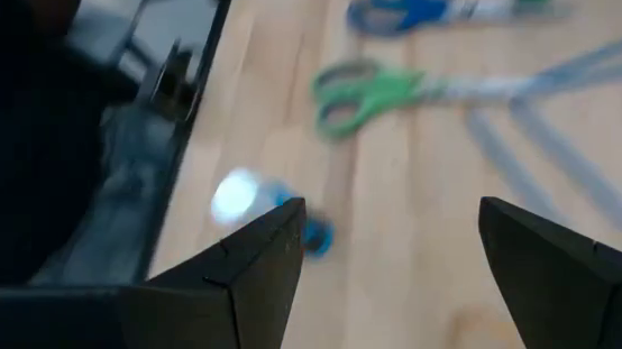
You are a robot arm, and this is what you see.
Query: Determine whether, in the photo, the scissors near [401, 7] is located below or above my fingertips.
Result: Above
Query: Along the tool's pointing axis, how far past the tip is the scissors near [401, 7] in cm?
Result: 26.7 centimetres
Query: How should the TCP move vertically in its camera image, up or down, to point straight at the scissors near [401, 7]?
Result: Up
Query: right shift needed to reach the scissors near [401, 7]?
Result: Yes
